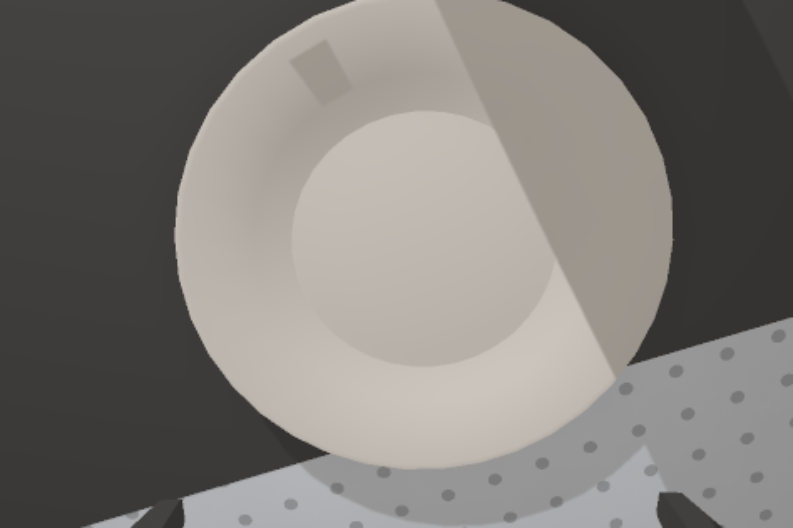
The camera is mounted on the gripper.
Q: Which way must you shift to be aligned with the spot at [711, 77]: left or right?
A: right
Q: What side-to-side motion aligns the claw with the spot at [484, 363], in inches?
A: 1.6 inches right
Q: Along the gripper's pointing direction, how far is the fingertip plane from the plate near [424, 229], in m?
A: around 0.197 metres
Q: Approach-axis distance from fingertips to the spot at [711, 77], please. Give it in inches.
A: around 8.0 inches
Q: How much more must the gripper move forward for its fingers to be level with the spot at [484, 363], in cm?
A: around 19.6 centimetres
